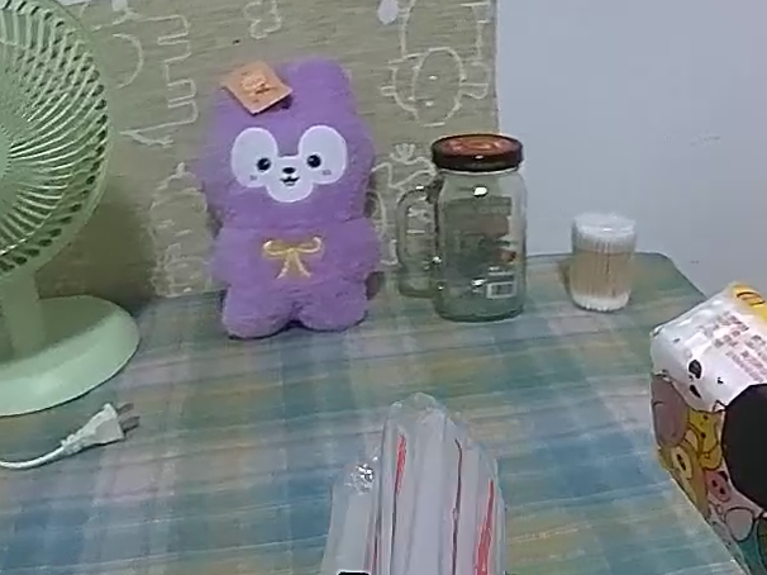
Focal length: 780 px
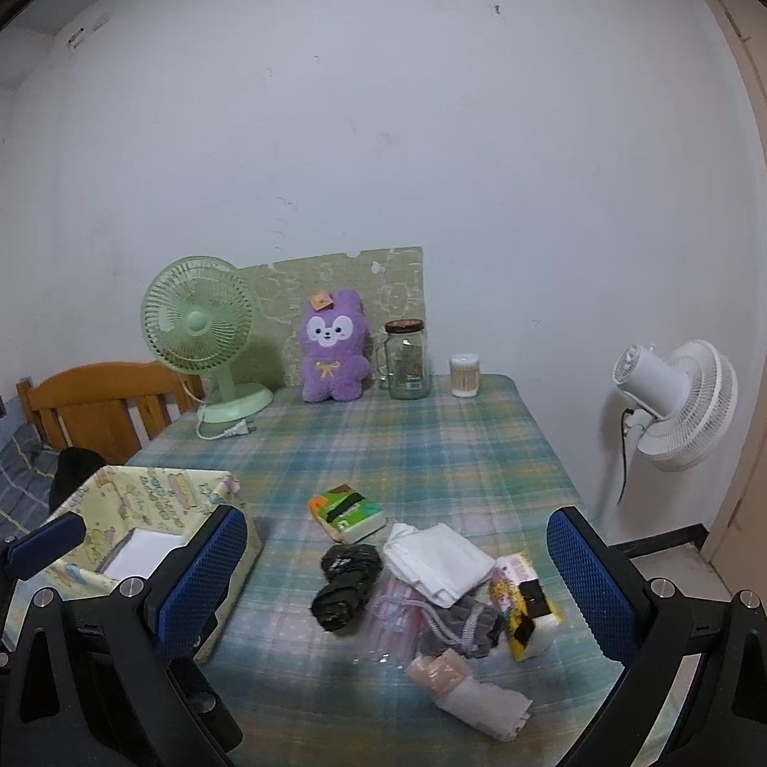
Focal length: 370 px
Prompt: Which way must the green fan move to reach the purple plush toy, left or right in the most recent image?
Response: right

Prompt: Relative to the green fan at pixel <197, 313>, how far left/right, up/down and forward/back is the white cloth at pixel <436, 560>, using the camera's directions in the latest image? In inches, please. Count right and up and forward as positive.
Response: 14.3, -10.6, -11.1

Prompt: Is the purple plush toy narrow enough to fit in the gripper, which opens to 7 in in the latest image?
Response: yes

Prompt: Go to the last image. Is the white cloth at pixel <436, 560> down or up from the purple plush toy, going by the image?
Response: down

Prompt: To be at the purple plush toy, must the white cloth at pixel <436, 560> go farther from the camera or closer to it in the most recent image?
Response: farther

